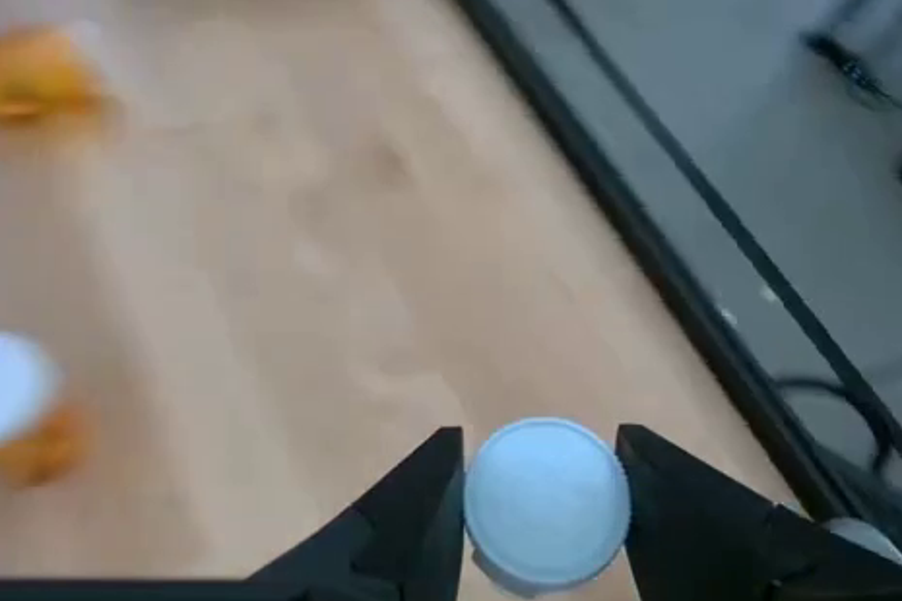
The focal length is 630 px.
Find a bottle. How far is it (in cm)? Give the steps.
Pixel: (547, 501)
Edges: (527, 417), (566, 590)
Size in the image = √((566 - 527)² + (590 - 417)²) = 177 px
Real size ≈ 2.7 cm
Distance from the camera = focal length × real size / size in the image = 630 × 2.7 / 177 = 9.6 cm
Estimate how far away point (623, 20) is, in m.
2.07
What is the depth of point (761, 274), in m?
1.69
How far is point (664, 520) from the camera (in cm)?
8.2
